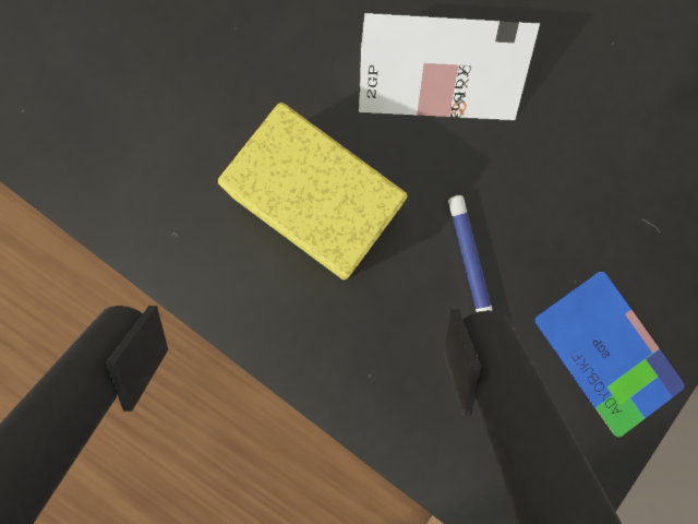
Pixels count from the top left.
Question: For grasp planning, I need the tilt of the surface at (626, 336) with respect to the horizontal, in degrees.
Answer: 0

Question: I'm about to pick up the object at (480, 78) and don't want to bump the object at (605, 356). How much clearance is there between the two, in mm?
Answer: 108

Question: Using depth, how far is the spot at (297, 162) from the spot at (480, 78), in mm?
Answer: 126

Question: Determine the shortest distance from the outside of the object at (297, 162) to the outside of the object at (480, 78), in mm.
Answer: 36

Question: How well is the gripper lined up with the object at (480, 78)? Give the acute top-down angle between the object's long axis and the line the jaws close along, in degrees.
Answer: 1

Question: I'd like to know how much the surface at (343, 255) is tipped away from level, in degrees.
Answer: 0

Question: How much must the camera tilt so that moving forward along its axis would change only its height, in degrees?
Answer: 5

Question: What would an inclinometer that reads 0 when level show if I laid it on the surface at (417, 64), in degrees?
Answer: 37

